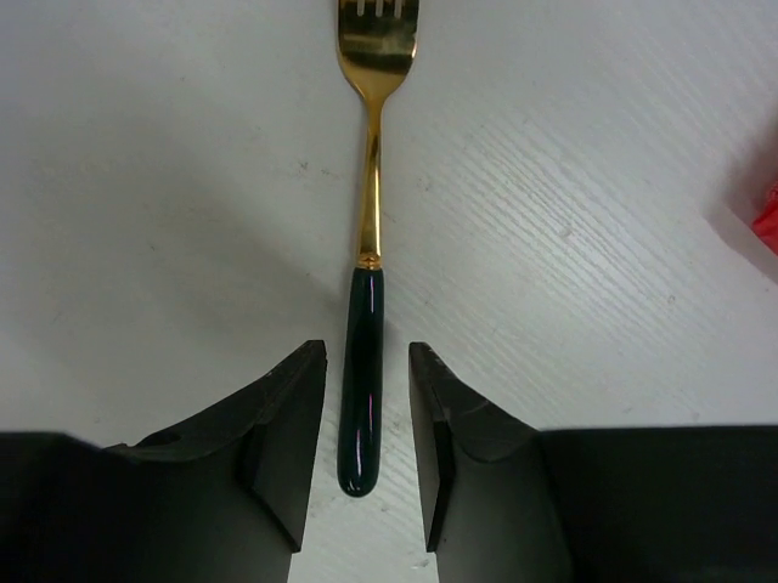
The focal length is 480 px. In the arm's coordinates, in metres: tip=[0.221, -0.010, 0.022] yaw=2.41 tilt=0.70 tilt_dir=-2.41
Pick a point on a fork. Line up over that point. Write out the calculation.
Fork: pixel (371, 194)
Where the gripper would land: (372, 343)
Offset right in the picture ≈ 0.001 m
Offset up in the picture ≈ 0.048 m
Picture right, in the arm's axes = (cos(yaw), sin(yaw)) = (cos(2.41), sin(2.41)) = (-0.744, 0.668)
Picture up, in the arm's axes = (-sin(yaw), cos(yaw)) = (-0.668, -0.744)
Move = offset right * picture right + offset up * picture up = 0.001 * (-0.744, 0.668) + 0.048 * (-0.668, -0.744) = (-0.033, -0.035) m
Target = tip + move = (0.221, -0.010) + (-0.033, -0.035) = (0.188, -0.045) m
Length of the move = sqrt((-0.033)^2 + (-0.035)^2) = 0.048 m
Lined up to begin with (within 0.02 m)? 0.048 >= 0.02, so no
